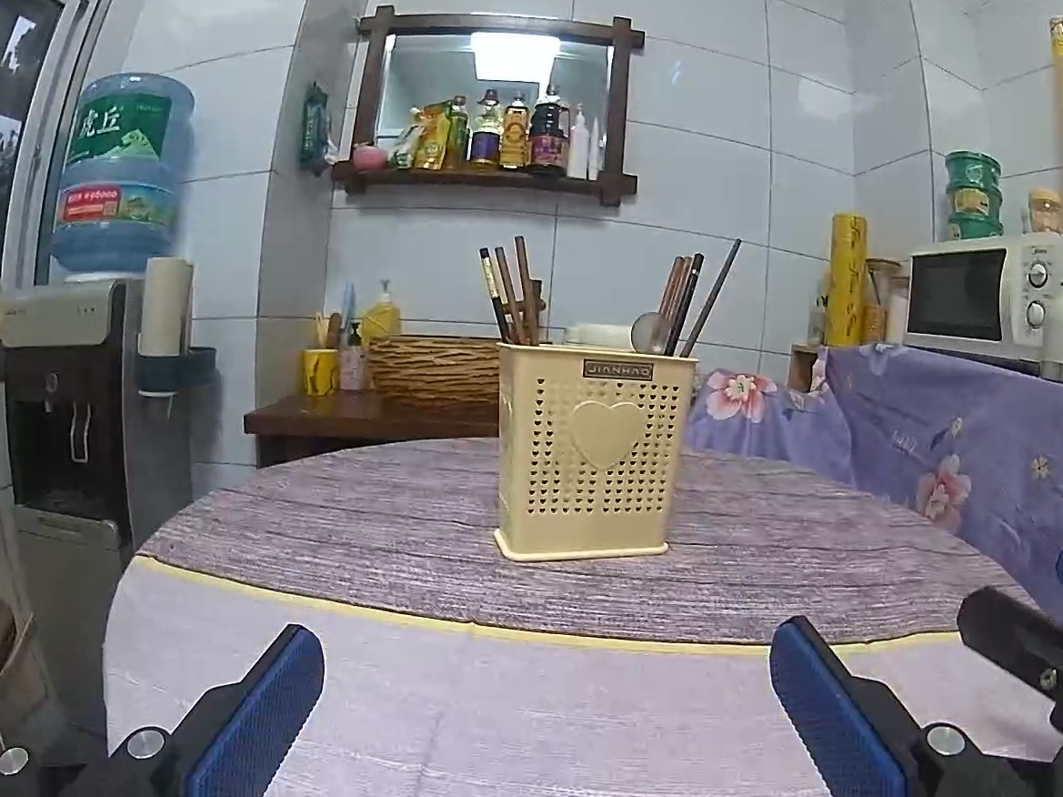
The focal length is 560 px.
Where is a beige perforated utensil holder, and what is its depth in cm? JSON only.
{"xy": [593, 452], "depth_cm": 39.6}
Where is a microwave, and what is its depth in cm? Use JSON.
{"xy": [983, 296], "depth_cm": 80.4}
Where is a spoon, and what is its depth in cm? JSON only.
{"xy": [646, 330], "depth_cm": 44.2}
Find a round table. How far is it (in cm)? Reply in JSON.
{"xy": [546, 748], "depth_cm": 21.4}
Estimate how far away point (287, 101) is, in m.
0.87
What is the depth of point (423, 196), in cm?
129.1
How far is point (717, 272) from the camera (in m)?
1.39
